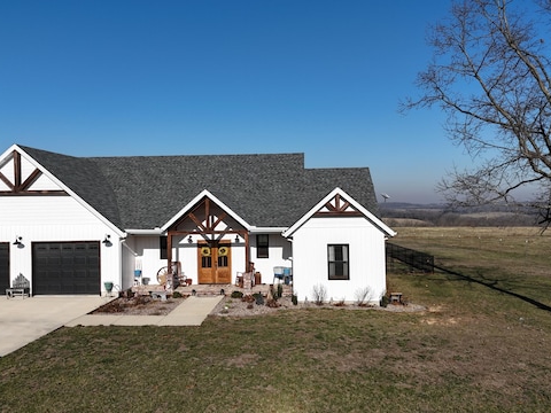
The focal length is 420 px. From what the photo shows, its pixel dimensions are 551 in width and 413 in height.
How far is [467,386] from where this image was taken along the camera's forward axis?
960 centimetres

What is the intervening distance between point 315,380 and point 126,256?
14.0 metres

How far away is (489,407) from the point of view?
8.60m

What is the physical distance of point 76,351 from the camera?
38.1 feet

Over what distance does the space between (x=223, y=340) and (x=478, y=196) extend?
11372 mm

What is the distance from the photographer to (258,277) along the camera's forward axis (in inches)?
865

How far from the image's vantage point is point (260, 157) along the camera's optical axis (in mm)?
27340

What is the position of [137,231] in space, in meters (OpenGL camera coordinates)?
(-7.03, -1.25, -21.02)

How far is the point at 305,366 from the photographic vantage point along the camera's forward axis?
10.6m

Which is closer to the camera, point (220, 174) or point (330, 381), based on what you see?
point (330, 381)

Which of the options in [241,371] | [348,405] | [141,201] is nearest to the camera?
[348,405]

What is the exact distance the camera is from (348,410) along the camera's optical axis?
837 centimetres

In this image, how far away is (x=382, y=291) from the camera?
1822cm

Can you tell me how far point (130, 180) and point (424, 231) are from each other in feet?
210

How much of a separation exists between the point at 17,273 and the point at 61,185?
4765 mm

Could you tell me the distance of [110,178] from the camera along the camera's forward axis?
82.2ft

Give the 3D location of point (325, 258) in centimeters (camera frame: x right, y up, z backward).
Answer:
(216, -228, -1841)

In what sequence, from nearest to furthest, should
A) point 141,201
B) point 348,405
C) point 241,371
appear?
point 348,405, point 241,371, point 141,201

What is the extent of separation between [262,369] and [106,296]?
11.8 m

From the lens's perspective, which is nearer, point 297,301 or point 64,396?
point 64,396

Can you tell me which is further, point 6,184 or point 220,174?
point 220,174

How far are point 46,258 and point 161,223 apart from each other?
223 inches

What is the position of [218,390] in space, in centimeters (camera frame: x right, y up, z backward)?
(-125, -403, -912)
